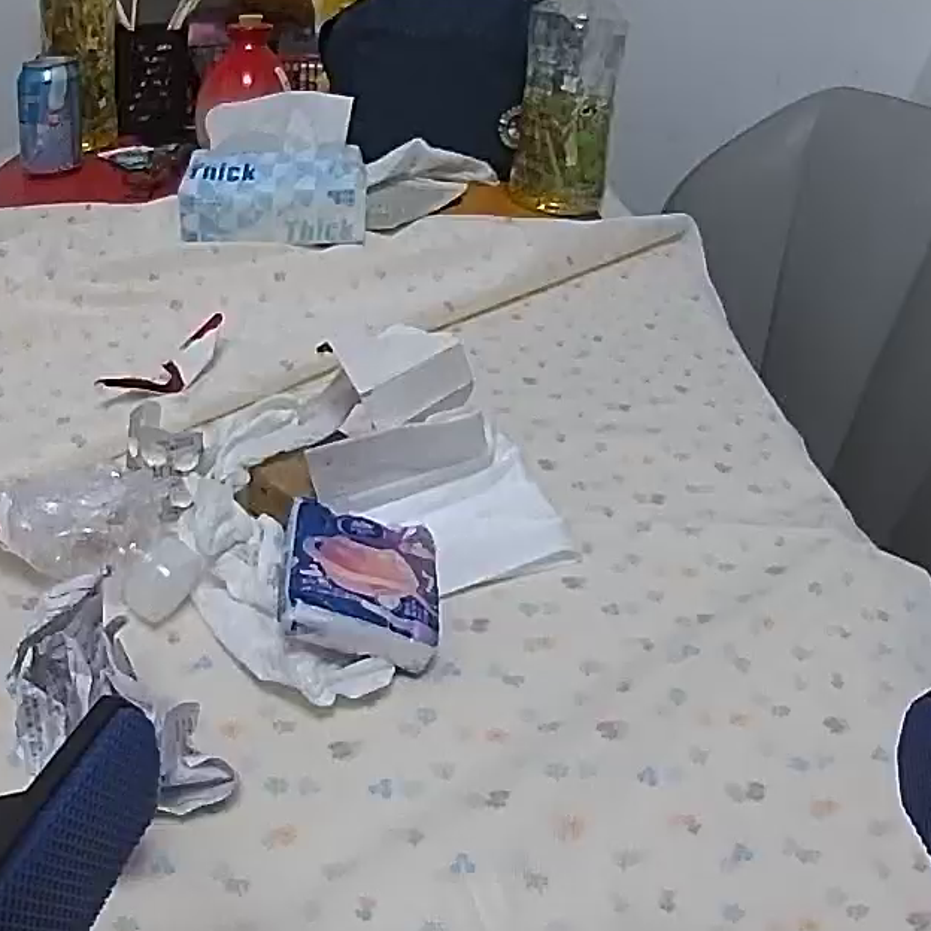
Can you tell how far the tissue pack at column 361, row 590 is from the camera?
A. 31 centimetres
B. 66 centimetres
C. 14 centimetres
Answer: A.
dist the tissue box at column 296, row 191 to the tissue pack at column 361, row 590?
A. 20 centimetres
B. 40 centimetres
C. 79 centimetres
Answer: B.
width of the tissue pack at column 361, row 590?
A. 10 centimetres
B. 6 centimetres
Answer: B.
How far does the tissue box at column 296, row 191 lie from the point of view of this shot?
A. 62 centimetres
B. 21 centimetres
C. 43 centimetres
D. 30 centimetres
Answer: A.
